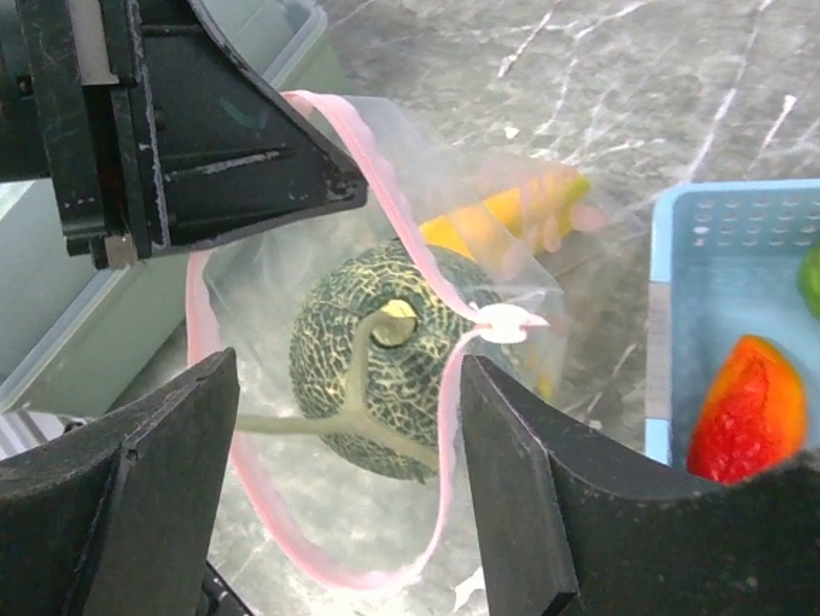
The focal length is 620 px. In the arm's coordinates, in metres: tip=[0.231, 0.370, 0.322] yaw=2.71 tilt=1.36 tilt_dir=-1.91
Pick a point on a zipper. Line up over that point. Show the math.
Zipper: at (502, 325)
Where the gripper would land: (550, 516)
Error right in the image ~ 0.026 m (measured in the arm's xy plane; from this camera angle, the point appears left of the landing spot)
Error up in the image ~ 0.031 m
Image right, in the arm's axes = (cos(yaw), sin(yaw)) = (cos(2.71), sin(2.71)) = (-0.908, 0.418)
Image up, in the arm's axes = (-sin(yaw), cos(yaw)) = (-0.418, -0.908)
Move = error right * image right + error up * image up = 0.026 * (-0.908, 0.418) + 0.031 * (-0.418, -0.908) = (-0.037, -0.017) m
Goal = tip + move = (0.231, 0.370) + (-0.037, -0.017) = (0.194, 0.353) m
Length of the move = sqrt((-0.037)**2 + (-0.017)**2) = 0.041 m
Lined up before the move (within 0.02 m)? 0.041 >= 0.02, so no
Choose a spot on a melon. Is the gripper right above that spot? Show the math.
Melon: at (387, 357)
Where the gripper would land: (550, 516)
Error right in the image ~ -0.033 m
Error up in the image ~ 0.044 m
Image right, in the arm's axes = (cos(yaw), sin(yaw)) = (cos(2.71), sin(2.71)) = (-0.908, 0.418)
Image up, in the arm's axes = (-sin(yaw), cos(yaw)) = (-0.418, -0.908)
Move = error right * image right + error up * image up = -0.033 * (-0.908, 0.418) + 0.044 * (-0.418, -0.908) = (0.012, -0.054) m
Goal = tip + move = (0.231, 0.370) + (0.012, -0.054) = (0.243, 0.316) m
Length of the move = sqrt(0.012**2 + (-0.054)**2) = 0.055 m
Lined up (within 0.02 m)? 0.055 >= 0.02, so no
